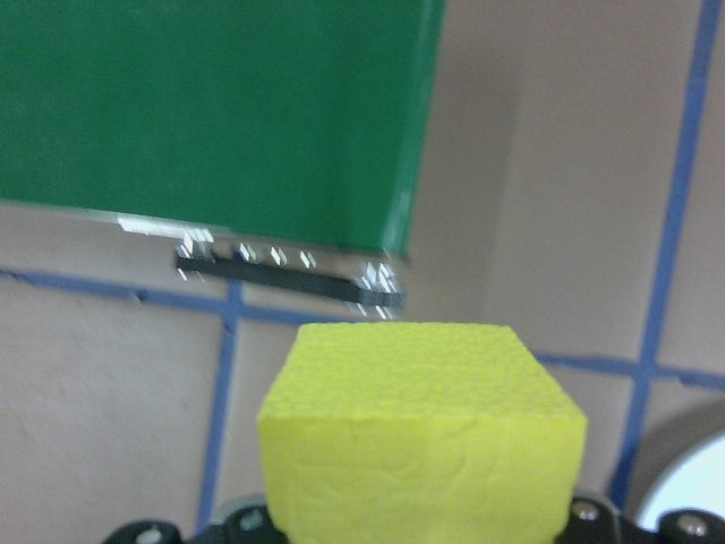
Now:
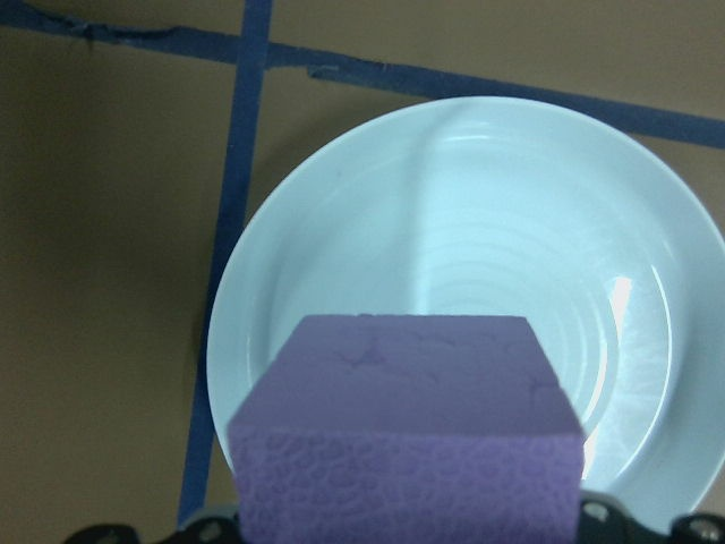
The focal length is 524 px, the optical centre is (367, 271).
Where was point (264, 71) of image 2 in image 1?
[652, 383]
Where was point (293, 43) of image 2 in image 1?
[672, 364]
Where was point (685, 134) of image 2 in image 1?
out of view
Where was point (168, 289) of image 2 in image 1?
hidden
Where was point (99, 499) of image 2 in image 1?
out of view
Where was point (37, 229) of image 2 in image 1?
hidden
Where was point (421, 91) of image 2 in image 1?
out of view
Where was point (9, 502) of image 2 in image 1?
out of view
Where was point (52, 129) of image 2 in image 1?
hidden
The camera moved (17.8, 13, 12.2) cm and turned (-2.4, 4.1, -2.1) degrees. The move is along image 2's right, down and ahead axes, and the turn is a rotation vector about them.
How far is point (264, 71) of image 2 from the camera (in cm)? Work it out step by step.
In image 1: (652, 383)
Lens distortion: small
Corrected for the turn = (652, 383) rotated by (2.4, -4.1, 2.1) degrees = (599, 366)
Disparity in x = 599 − 264 = 335 px
Pixels from centre = 599 − 367 = 232 px
Depth = (focal length × move right − pixels from centre × move ahead) ÷ disparity = (524 × 17.8 − 232 × 12.2) ÷ 335 = (9327.2 − 2830.4) ÷ 335 = 6496.8 ÷ 335 = 19.4 cm
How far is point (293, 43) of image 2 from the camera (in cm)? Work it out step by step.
In image 1: (672, 364)
Lens distortion: small
Corrected for the turn = (672, 364) rotated by (2.4, -4.1, 2.1) degrees = (619, 348)
Disparity in x = 619 − 293 = 326 px
Pixels from centre = 619 − 367 = 252 px
Depth = (focal length × move right − pixels from centre × move ahead) ÷ disparity = (524 × 17.8 − 252 × 12.2) ÷ 326 = (9327.2 − 3074.4) ÷ 326 = 6252.8 ÷ 326 = 19.2 cm
